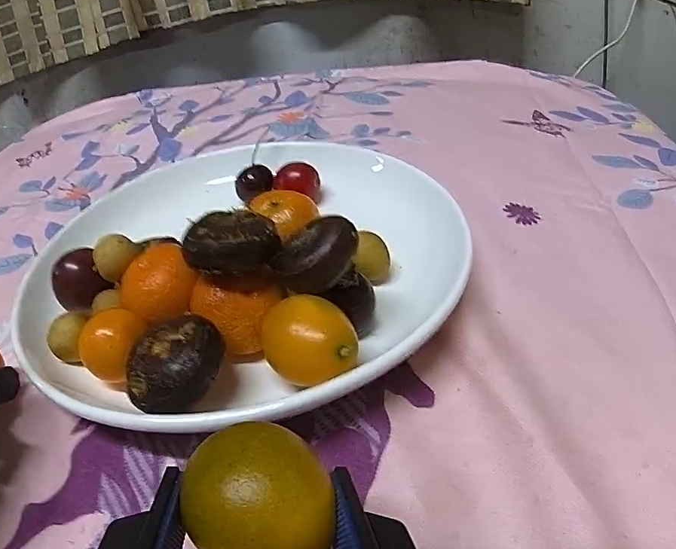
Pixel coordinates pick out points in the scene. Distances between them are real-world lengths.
- If I drew a straight line from the point at <451, 160> to the point at <509, 300>, how long would it be? A rough figure will do. Answer in a sentence.
- The real-world distance between the point at <451, 160> and the point at <509, 300> is approximately 18 centimeters.
- So how far away from us is the point at <292, 254> in this picture? A rough figure will do. Answer in a sentence.
- The camera is separated from the point at <292, 254> by 19 centimeters.
- Measure the straight-line distance from the point at <292, 254> to the point at <121, 242>. A rough figure will do. Answer in a sentence.
- The point at <121, 242> lies at a distance from the point at <292, 254> of about 10 centimeters.
